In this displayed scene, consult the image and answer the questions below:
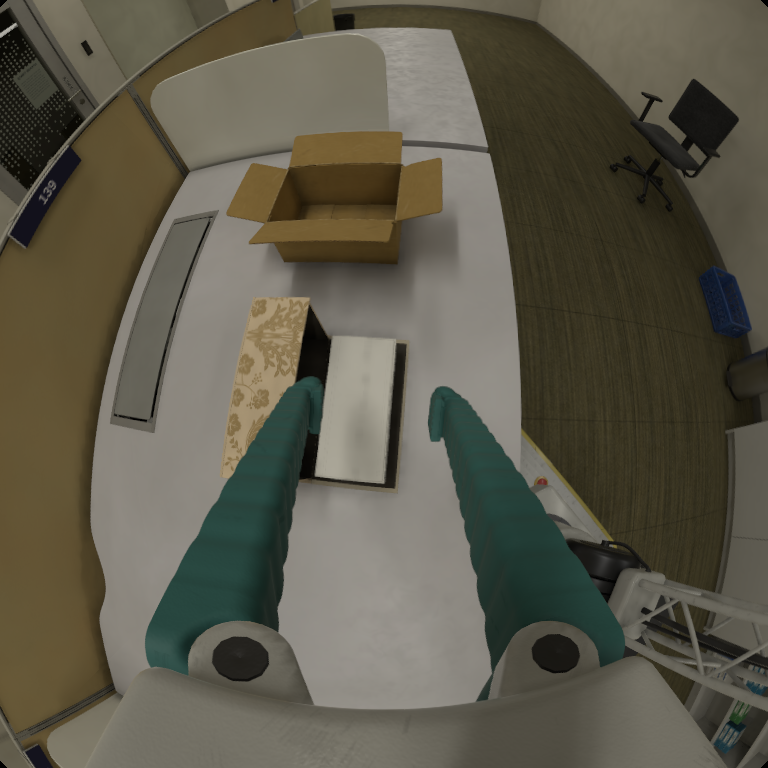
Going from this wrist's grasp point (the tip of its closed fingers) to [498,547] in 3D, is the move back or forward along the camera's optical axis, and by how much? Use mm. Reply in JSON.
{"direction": "back", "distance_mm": 219}

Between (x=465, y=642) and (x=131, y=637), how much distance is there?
26.06 inches

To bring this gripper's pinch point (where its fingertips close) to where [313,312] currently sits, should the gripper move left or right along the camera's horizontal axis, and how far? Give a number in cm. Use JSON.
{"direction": "left", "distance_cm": 8.5}

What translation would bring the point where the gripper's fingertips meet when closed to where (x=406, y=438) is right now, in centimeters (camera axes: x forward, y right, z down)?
(15.9, 3.9, 5.6)

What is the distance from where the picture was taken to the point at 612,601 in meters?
0.299

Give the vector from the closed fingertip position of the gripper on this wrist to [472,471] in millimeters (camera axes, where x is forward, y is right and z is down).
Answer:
(-163, 47, 17)

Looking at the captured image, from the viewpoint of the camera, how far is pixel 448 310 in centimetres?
50.9

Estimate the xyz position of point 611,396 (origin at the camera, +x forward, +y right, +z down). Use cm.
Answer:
(119.3, 100.9, 5.5)

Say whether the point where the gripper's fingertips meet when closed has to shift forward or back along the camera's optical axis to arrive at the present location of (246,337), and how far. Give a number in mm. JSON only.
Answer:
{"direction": "forward", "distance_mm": 74}

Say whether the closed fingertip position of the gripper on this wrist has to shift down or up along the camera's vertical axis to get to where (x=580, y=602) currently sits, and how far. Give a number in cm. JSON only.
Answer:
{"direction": "down", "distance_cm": 2.7}

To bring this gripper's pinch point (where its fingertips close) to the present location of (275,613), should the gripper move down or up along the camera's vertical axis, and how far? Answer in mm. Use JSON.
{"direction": "down", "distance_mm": 39}

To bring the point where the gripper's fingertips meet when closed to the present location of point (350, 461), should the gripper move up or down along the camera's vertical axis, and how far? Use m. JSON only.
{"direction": "down", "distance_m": 0.077}

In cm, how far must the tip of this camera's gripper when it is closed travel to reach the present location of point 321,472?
15.8

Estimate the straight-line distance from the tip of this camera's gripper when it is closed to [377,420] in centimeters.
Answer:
12.1

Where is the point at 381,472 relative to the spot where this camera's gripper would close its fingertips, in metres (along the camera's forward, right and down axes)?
(0.101, 0.004, 0.091)

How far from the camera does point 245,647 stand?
0.036m

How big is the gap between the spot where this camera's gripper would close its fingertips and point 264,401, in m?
0.140

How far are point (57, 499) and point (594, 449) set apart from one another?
67.53 inches

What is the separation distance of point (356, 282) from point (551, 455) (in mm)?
1051

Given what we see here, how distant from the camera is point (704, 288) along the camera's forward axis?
4.214 feet
